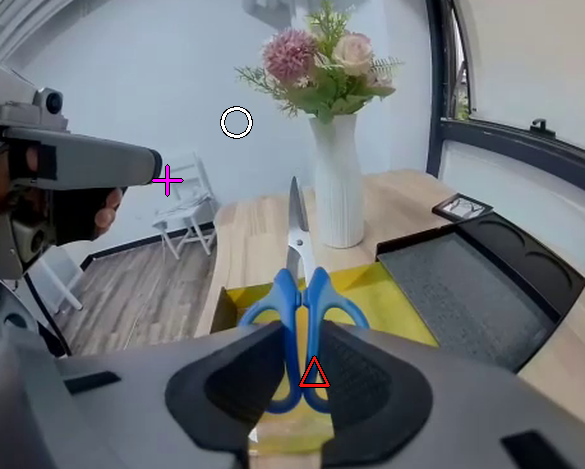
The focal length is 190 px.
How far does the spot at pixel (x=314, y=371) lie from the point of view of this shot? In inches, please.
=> Approximately 4.0 inches
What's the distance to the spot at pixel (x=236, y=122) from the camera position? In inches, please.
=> Approximately 61.3 inches
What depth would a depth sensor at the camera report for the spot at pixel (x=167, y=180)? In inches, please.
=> Approximately 66.5 inches
